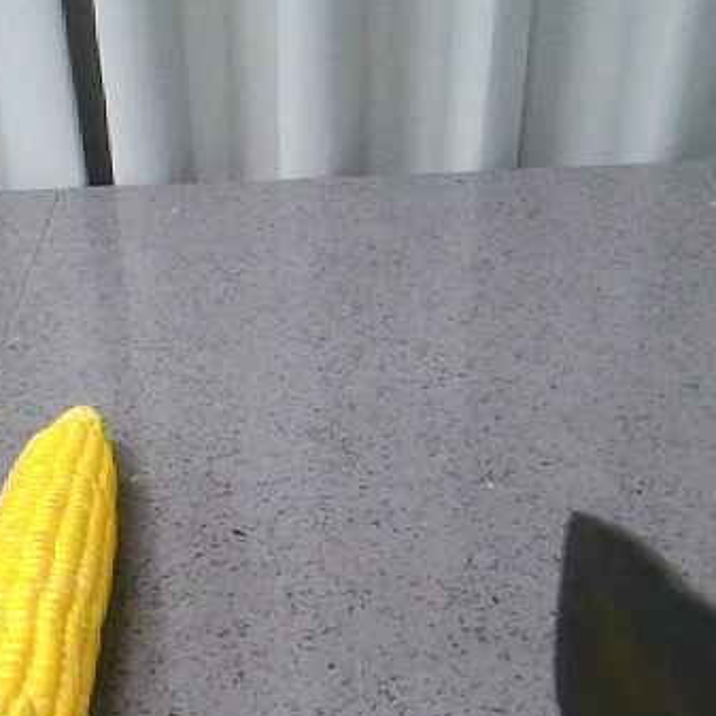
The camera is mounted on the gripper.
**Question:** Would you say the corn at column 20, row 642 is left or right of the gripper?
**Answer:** left

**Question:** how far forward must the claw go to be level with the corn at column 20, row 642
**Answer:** 15.4 centimeters

